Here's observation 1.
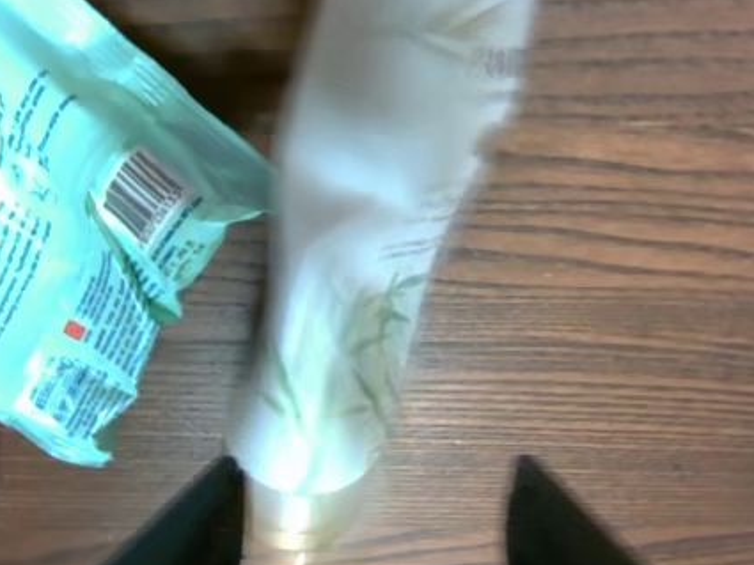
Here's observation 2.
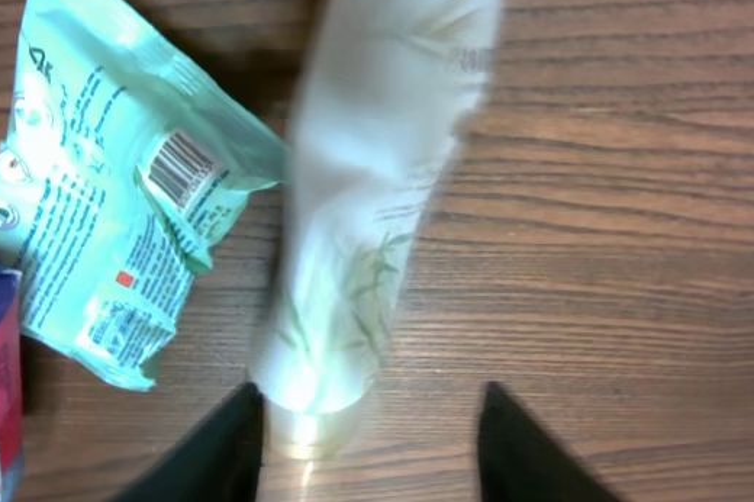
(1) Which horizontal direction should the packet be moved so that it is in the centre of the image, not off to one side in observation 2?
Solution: right
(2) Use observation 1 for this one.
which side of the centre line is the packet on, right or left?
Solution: left
